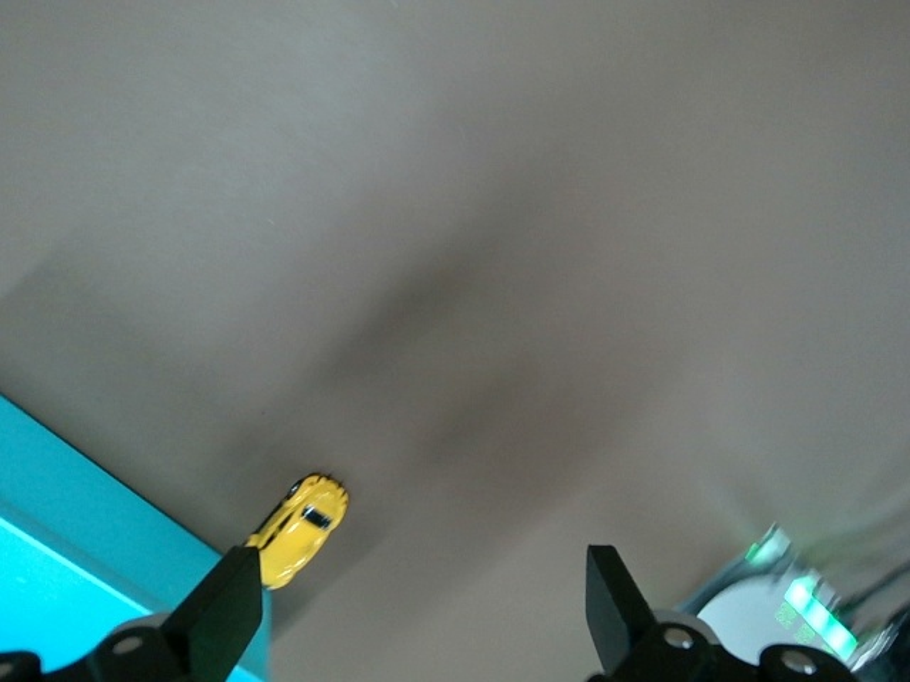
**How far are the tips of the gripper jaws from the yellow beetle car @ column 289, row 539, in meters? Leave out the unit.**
0.303

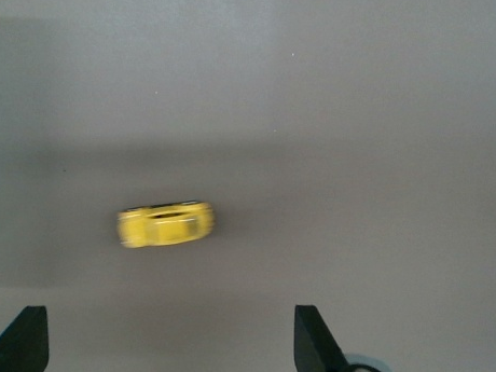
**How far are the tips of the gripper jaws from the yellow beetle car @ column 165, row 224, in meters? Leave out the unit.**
0.315

